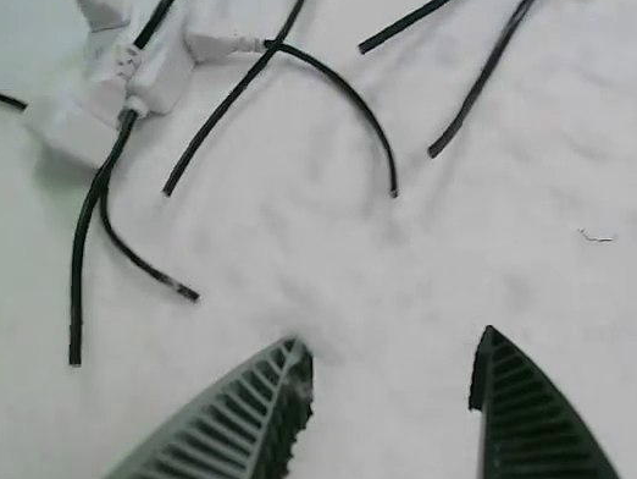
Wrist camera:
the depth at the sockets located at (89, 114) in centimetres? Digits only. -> 24.0
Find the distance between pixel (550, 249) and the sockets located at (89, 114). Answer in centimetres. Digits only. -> 19.7
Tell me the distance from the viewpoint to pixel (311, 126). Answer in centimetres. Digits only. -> 24.3
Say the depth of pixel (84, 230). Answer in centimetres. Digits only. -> 24.5
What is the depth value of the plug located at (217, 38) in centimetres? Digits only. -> 26.2
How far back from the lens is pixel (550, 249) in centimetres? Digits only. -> 21.0
